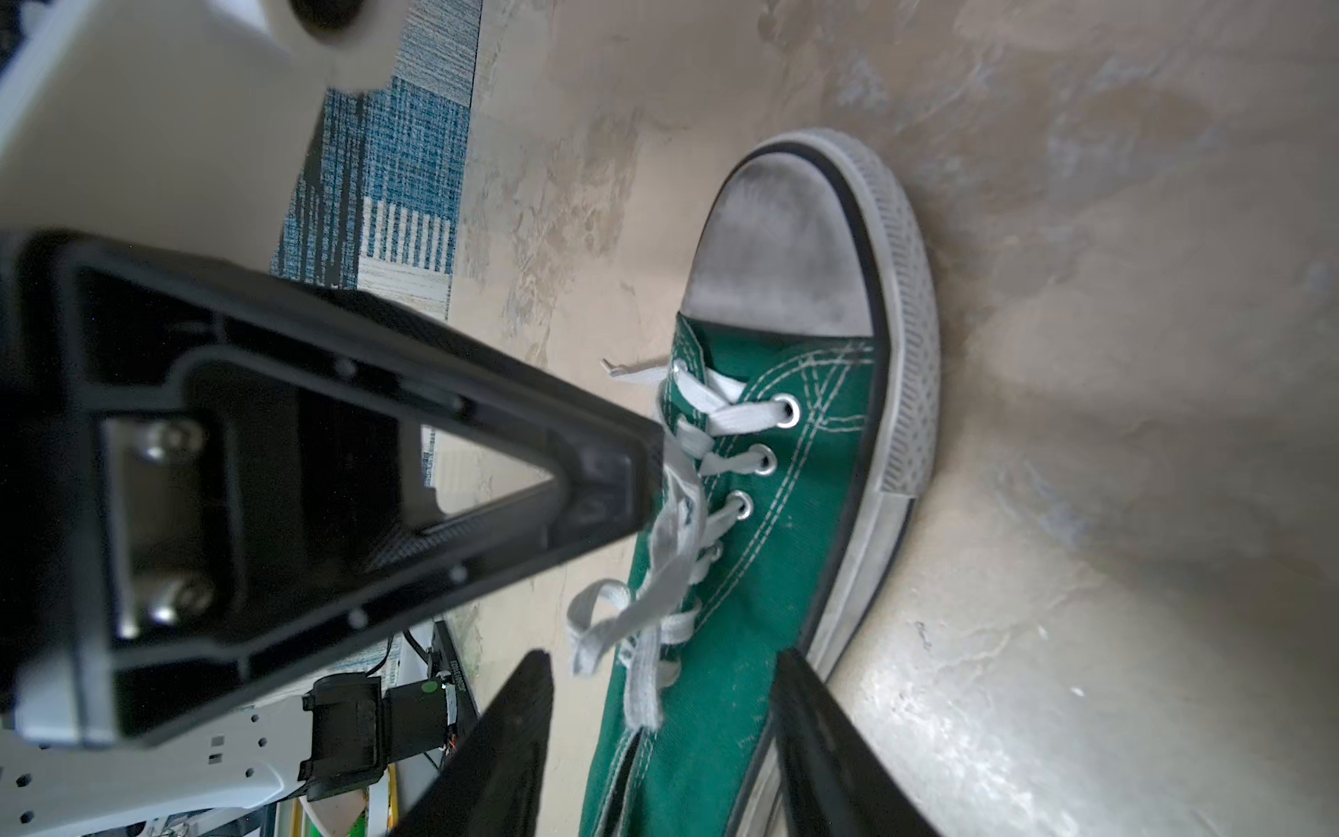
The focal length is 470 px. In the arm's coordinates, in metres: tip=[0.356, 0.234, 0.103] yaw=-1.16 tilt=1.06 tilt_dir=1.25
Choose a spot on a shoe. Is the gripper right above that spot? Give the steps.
Shoe: pixel (797, 408)
Where the gripper would land: (843, 624)
Error right in the image ≈ 0.001 m
Error up in the image ≈ 0.056 m
Image right, in the arm's axes = (cos(yaw), sin(yaw)) = (cos(-1.16), sin(-1.16)) = (0.399, -0.917)
Image up, in the arm's axes = (-sin(yaw), cos(yaw)) = (0.917, 0.399)
Move = error right × image right + error up × image up = 0.001 × (0.399, -0.917) + 0.056 × (0.917, 0.399) = (0.052, 0.021) m
New position = tip + move = (0.356, 0.234) + (0.052, 0.021) = (0.408, 0.255) m
Length of the move = √(0.052² + 0.021²) = 0.056 m
Lined up (within 0.02 m)? 0.056 ≥ 0.02, so no
